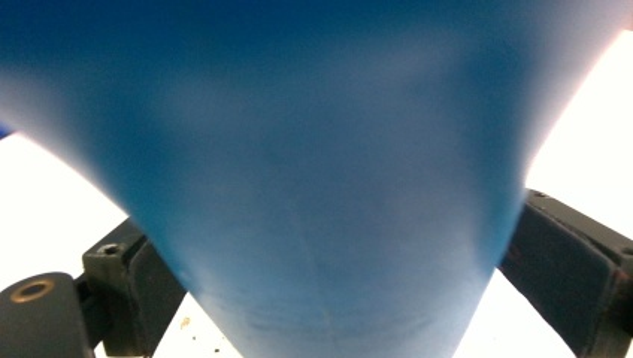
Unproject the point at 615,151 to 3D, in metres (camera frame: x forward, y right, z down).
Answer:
(0.187, 0.174, -0.016)

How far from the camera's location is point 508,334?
5.27 inches

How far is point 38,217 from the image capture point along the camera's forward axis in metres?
0.214

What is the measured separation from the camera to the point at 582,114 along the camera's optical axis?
8.23 inches

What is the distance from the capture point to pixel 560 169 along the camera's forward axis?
18.3cm

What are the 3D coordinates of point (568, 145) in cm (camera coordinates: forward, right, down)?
(19.3, 15.1, -2.0)

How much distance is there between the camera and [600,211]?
0.538 ft

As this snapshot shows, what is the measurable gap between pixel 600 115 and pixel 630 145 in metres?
0.028

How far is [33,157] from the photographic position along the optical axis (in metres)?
0.256

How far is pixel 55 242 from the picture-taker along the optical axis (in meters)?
0.198

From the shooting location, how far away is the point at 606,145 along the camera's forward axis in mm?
190

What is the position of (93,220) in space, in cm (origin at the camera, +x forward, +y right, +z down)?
(20.6, -14.2, 2.7)

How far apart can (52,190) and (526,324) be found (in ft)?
0.970

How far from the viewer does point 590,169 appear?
18.1 centimetres
